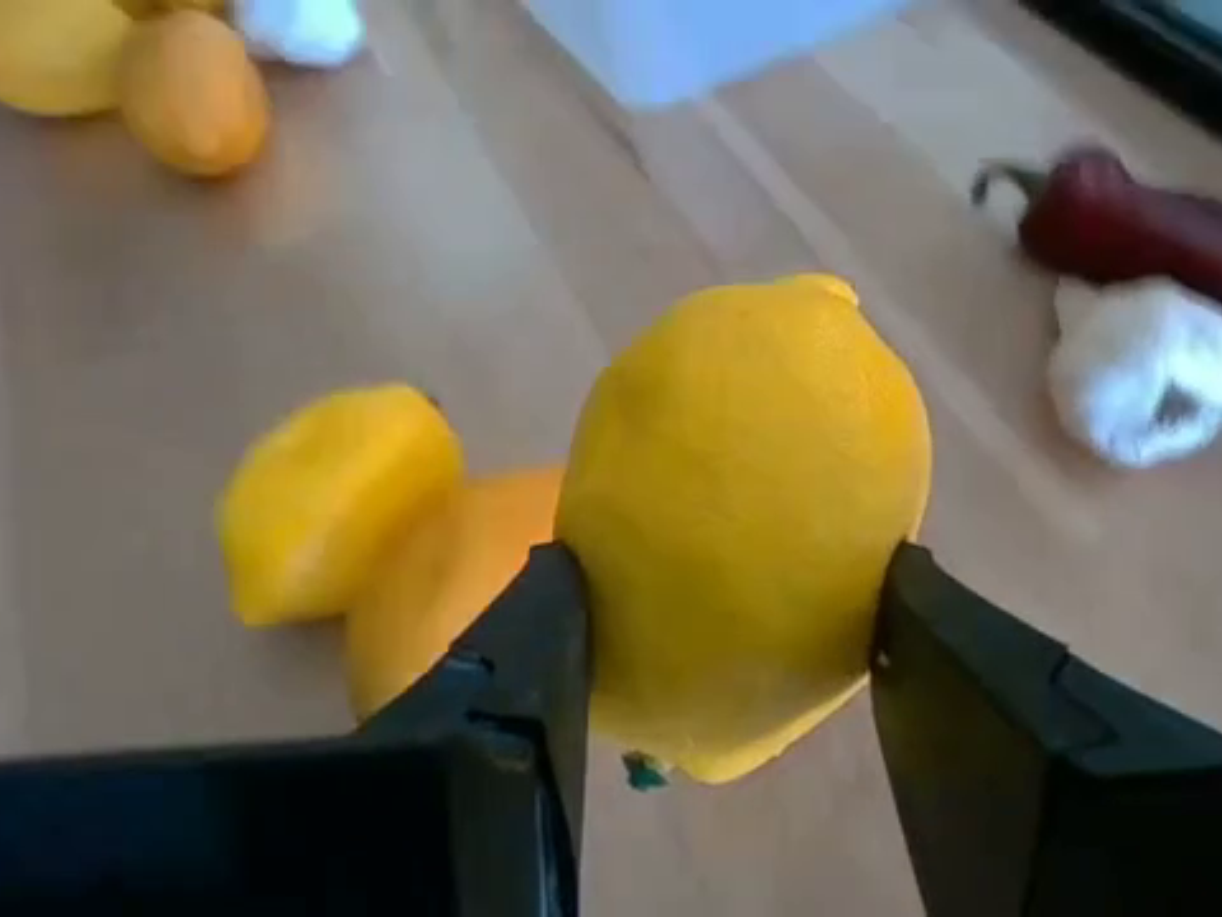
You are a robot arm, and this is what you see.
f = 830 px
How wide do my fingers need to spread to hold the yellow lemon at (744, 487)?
About 4.0 centimetres.
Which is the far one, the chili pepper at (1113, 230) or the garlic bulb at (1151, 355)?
The chili pepper.
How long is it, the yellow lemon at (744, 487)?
About 6.4 centimetres.
